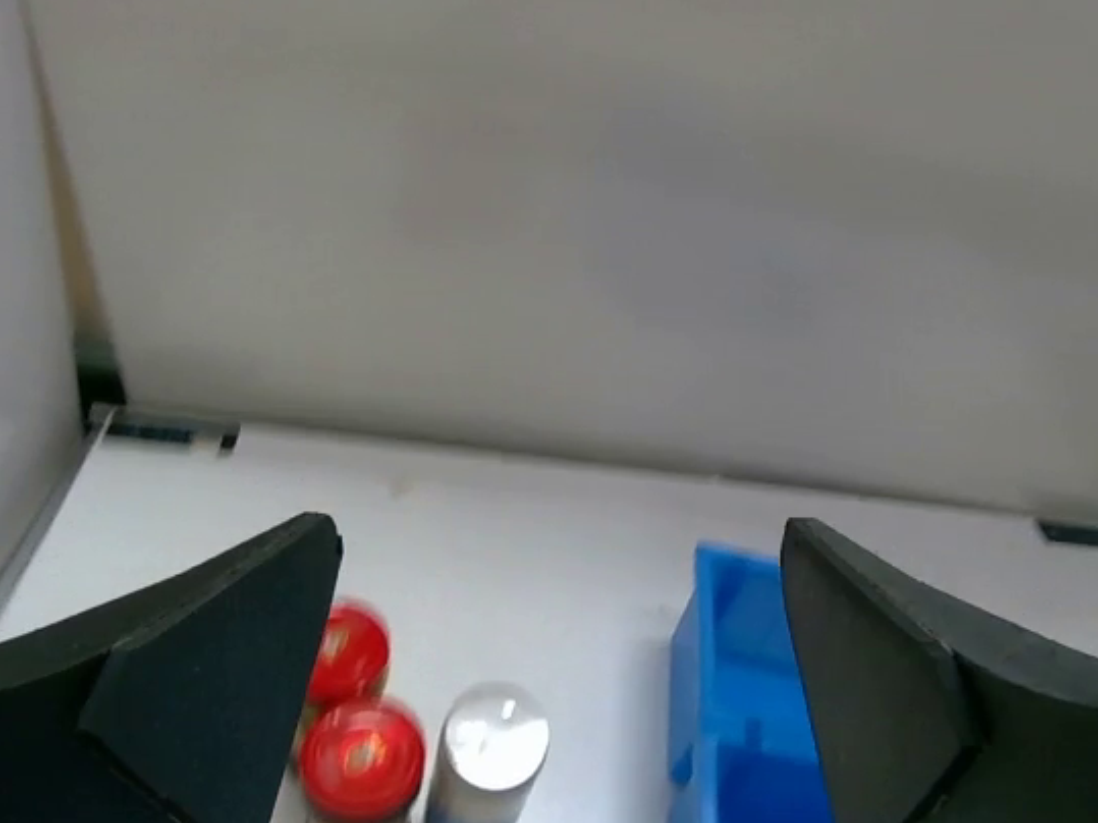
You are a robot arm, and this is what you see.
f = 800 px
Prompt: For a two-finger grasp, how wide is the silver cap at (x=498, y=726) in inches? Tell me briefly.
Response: Looks like 2.3 inches.

